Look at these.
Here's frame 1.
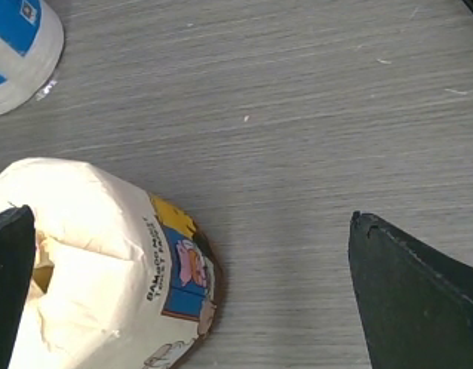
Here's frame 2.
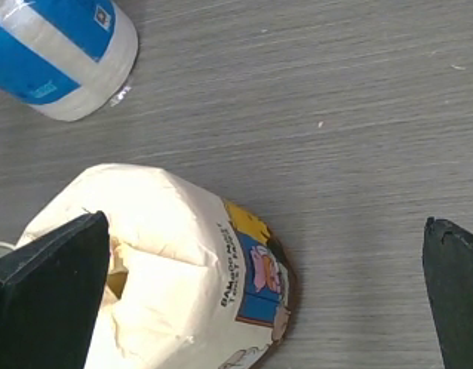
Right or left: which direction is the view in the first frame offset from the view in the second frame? Right.
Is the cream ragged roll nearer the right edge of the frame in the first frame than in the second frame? No.
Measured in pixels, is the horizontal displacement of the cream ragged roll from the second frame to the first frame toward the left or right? Left.
